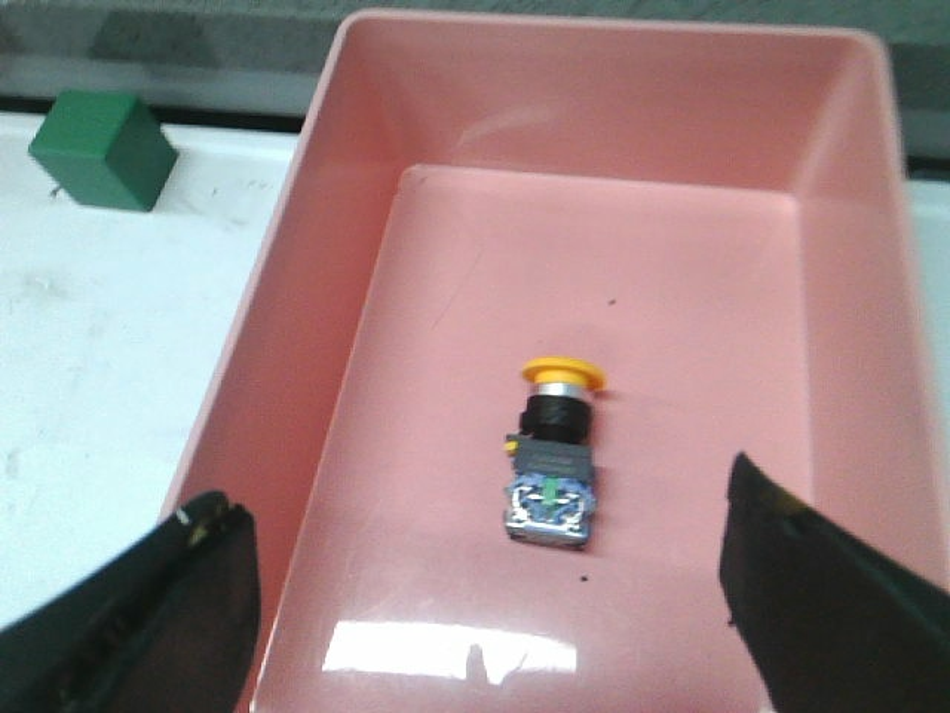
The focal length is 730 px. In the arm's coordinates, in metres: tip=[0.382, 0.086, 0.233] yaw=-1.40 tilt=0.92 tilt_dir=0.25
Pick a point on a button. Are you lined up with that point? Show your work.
Button: at (555, 444)
Going straight down, the gripper lands at: (539, 693)
Error right in the picture ≈ 0.013 m
Error up in the picture ≈ 0.089 m
Picture right, in the arm's axes = (cos(yaw), sin(yaw)) = (cos(-1.40), sin(-1.40)) = (0.170, -0.985)
Picture up, in the arm's axes = (-sin(yaw), cos(yaw)) = (0.985, 0.170)
Move = error right * picture right + error up * picture up = 0.013 * (0.170, -0.985) + 0.089 * (0.985, 0.170) = (0.090, 0.002) m
Goal = tip + move = (0.382, 0.086) + (0.090, 0.002) = (0.472, 0.088) m
Length of the move = sqrt(0.090^2 + 0.002^2) = 0.090 m
Lined up (within 0.02 m)? 0.090 >= 0.02, so no
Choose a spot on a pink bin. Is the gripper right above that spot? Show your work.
Pink bin: at (297, 343)
Going straight down, the gripper lands at: (539, 693)
Error right in the picture ≈ -0.092 m
Error up in the picture ≈ 0.127 m
Picture right, in the arm's axes = (cos(yaw), sin(yaw)) = (cos(-1.40), sin(-1.40)) = (0.170, -0.985)
Picture up, in the arm's axes = (-sin(yaw), cos(yaw)) = (0.985, 0.170)
Move = error right * picture right + error up * picture up = -0.092 * (0.170, -0.985) + 0.127 * (0.985, 0.170) = (0.109, 0.112) m
Goal = tip + move = (0.382, 0.086) + (0.109, 0.112) = (0.491, 0.198) m
Length of the move = sqrt(0.109^2 + 0.112^2) = 0.156 m
Lined up (within 0.02 m)? 0.156 >= 0.02, so no
